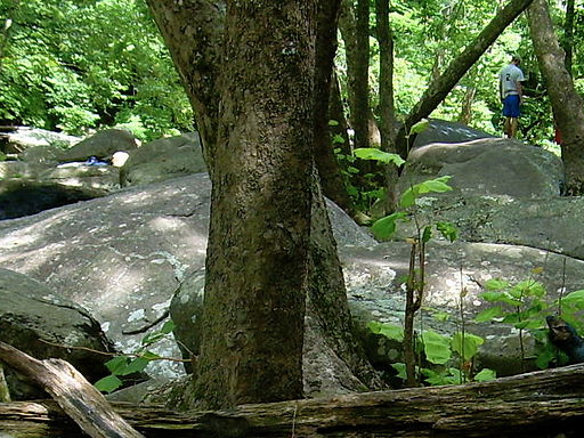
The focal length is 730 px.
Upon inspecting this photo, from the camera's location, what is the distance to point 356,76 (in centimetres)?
872

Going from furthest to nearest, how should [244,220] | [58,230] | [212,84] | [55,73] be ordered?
1. [55,73]
2. [58,230]
3. [212,84]
4. [244,220]

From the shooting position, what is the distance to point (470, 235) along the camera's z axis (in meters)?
7.14

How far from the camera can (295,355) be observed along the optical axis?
228cm

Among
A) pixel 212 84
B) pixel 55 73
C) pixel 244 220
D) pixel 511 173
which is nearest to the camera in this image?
pixel 244 220

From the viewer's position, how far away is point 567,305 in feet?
9.82

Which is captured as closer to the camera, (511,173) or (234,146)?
(234,146)

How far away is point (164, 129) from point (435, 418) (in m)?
15.3

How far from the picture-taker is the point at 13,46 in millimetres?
10777

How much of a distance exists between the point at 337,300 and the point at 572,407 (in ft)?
3.63

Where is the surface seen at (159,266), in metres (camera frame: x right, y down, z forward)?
(-1.12, 0.40, 6.32)

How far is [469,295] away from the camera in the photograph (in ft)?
14.1

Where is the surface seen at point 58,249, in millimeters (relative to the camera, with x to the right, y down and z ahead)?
(-2050, 264, 6614)

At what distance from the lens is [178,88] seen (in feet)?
44.1

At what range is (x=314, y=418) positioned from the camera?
213 cm

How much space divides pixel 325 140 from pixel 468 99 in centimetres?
1766

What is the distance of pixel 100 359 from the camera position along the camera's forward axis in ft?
14.2

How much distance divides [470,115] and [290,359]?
71.8 feet

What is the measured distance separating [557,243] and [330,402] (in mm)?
4745

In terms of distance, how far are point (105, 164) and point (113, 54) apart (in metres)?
3.81

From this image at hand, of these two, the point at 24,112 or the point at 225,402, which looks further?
the point at 24,112

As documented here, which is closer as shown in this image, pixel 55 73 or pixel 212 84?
pixel 212 84

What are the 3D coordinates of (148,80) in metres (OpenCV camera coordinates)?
(-2.53, -2.46, 13.14)
